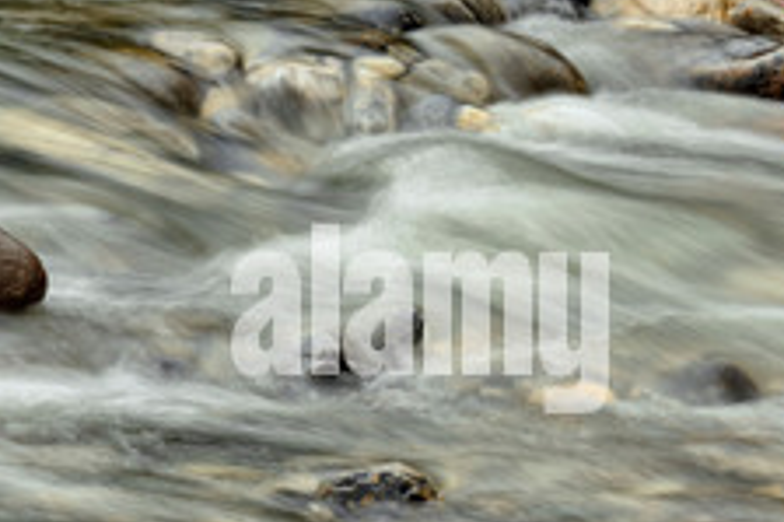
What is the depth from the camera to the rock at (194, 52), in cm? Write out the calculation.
Edge pixels: (155, 30), (234, 78)
Physical span across the line of sight ~ 33.3 cm
Apparent span = sqrt((234 - 155)**2 + (78 - 30)**2) = 92 px
Focal length ~ 2280 px
Depth = focal length * physical span / apparent span = 2280 * 33.3 / 92 = 825.3 cm
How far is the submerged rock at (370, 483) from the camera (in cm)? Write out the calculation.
Edge pixels: (315, 490), (438, 486)
Physical span across the line of sight ~ 25.3 cm
Apparent span = sqrt((438 - 315)**2 + (490 - 486)**2) = 123 px
Depth = focal length * physical span / apparent span = 2280 * 25.3 / 123 = 469.0 cm
